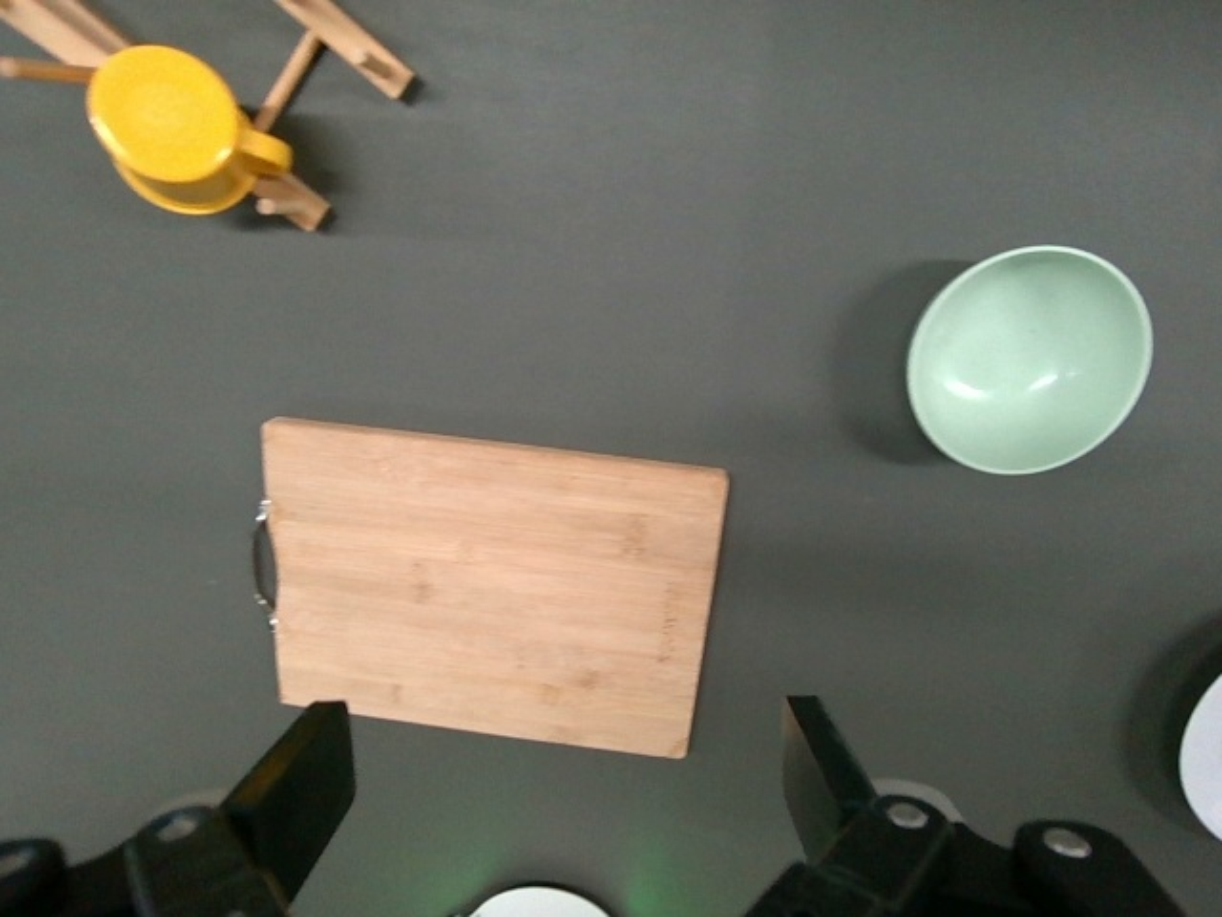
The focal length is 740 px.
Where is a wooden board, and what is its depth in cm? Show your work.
Position in the image: (482, 587)
Edges: (278, 562), (706, 615)
Span in the image = √((706 − 278)² + (615 − 562)²) = 431 px
Actual span ≈ 32.3 cm
Distance = focal length × actual span / span in the image = 740 × 32.3 / 431 = 55.5 cm
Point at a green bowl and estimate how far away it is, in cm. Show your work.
Position in the image: (1028, 354)
Edges: (1030, 247), (1030, 472)
Span in the image = 472 − 247 = 225 px
Actual span ≈ 13.4 cm
Distance = focal length × actual span / span in the image = 740 × 13.4 / 225 = 44.1 cm
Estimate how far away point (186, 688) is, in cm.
61.3
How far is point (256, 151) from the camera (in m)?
0.404
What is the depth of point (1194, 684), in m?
0.538
